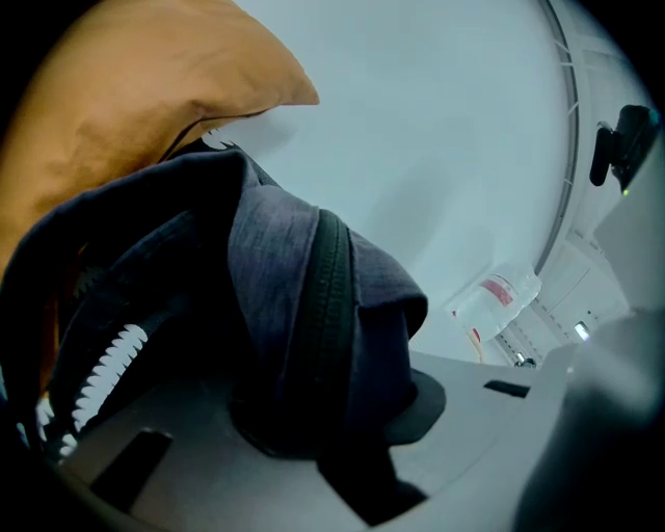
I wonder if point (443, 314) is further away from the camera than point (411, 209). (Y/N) Y
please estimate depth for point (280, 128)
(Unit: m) 0.216
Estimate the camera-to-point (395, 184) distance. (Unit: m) 0.332
